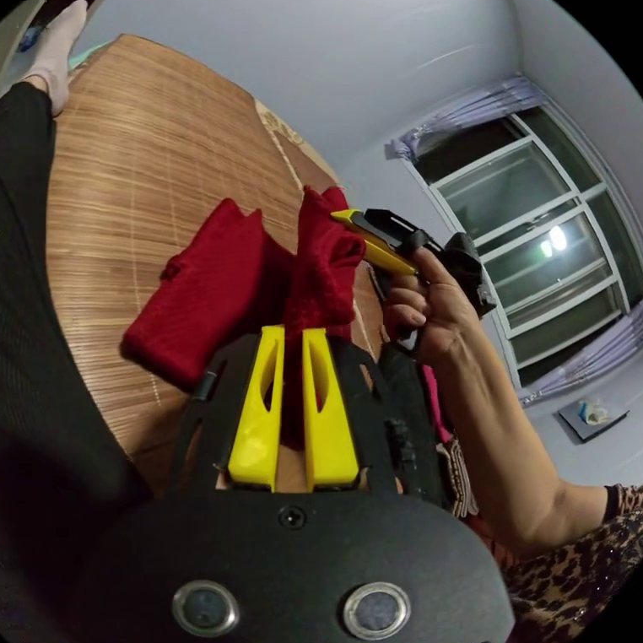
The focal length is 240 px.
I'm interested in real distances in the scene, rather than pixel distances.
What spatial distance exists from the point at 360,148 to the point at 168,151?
284.0 cm

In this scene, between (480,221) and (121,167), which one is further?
(480,221)

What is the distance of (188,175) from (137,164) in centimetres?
10.5

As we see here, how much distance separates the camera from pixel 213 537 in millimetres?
36

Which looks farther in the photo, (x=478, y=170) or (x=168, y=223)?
(x=478, y=170)

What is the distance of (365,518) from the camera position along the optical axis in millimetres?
45

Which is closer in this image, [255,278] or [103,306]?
[103,306]

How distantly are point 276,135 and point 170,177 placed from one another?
949mm

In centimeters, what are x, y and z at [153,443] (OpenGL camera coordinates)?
(-15.8, -11.7, -17.2)

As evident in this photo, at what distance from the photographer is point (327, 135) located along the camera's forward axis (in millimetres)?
2112

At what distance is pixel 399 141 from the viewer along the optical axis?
86.69 inches

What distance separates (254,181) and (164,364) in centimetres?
54.3

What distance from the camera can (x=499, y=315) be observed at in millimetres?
1894

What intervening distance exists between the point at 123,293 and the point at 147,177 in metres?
0.217

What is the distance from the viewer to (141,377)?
0.187 metres

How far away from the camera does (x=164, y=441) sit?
0.593 feet

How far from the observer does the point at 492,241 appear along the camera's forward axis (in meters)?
1.918

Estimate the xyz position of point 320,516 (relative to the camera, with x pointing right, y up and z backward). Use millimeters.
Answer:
(1, -45, -44)

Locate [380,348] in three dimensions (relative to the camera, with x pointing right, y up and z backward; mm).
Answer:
(205, -92, -800)

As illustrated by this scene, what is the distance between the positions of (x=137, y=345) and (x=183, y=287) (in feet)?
0.298

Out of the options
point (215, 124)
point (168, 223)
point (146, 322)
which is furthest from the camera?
point (215, 124)

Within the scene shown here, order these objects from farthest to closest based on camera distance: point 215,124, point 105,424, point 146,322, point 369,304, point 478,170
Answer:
point 478,170, point 369,304, point 215,124, point 146,322, point 105,424

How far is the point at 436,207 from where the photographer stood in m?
2.151
